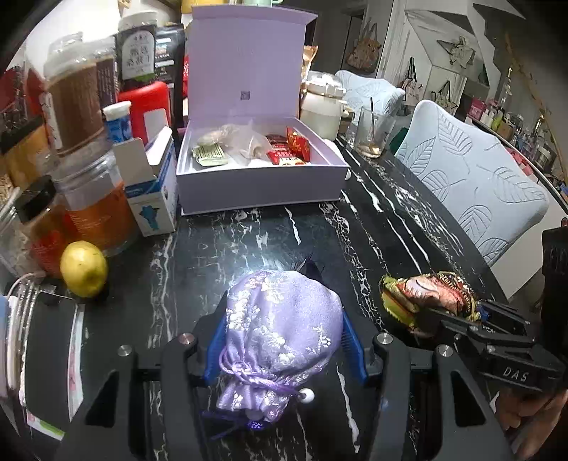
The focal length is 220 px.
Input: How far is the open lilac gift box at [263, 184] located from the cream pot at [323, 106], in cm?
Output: 26.4 cm
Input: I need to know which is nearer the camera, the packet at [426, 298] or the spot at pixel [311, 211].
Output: The packet at [426, 298]
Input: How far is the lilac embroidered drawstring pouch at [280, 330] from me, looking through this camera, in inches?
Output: 3.3 in
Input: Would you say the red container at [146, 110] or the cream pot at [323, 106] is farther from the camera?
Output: The cream pot
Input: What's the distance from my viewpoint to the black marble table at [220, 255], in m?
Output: 0.217 m
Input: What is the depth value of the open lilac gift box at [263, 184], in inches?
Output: 10.0 in
